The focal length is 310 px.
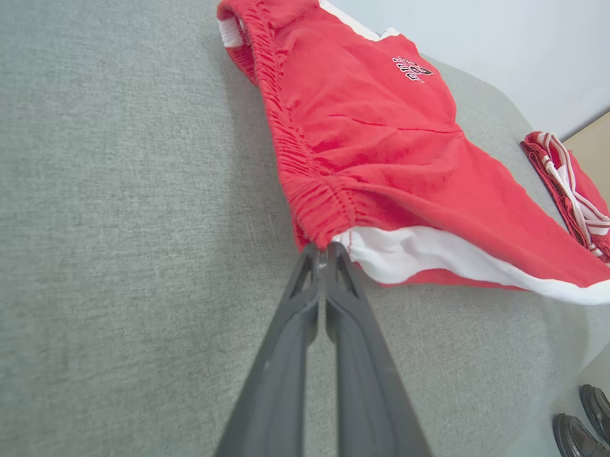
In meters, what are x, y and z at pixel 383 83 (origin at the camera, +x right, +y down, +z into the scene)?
(0.060, -0.112, 0.232)

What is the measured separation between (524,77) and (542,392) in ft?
2.92

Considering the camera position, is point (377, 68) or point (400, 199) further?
point (377, 68)

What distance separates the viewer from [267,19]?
18.8 cm

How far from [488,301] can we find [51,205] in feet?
0.87

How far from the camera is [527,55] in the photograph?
2.397ft

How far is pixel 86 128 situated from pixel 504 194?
276 millimetres

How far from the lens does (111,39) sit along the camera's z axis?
0.17 m

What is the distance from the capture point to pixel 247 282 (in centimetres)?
14.2

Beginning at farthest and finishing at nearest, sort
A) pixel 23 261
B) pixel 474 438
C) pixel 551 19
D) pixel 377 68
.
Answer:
1. pixel 551 19
2. pixel 377 68
3. pixel 474 438
4. pixel 23 261

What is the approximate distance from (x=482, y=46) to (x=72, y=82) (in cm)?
80.8

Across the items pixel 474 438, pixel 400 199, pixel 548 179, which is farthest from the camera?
pixel 548 179

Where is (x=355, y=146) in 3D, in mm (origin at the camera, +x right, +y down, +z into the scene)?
(29, -47, 175)

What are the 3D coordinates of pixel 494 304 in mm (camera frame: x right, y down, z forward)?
(143, 58, 228)

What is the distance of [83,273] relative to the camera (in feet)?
0.38

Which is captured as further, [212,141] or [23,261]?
[212,141]

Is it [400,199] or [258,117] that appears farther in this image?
[258,117]

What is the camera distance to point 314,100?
0.590 feet

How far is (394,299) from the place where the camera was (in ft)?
0.59

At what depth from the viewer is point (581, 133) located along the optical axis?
1249 mm

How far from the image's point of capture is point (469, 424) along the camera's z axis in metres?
0.19

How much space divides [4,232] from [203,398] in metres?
0.09

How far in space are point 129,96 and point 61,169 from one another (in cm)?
5.2
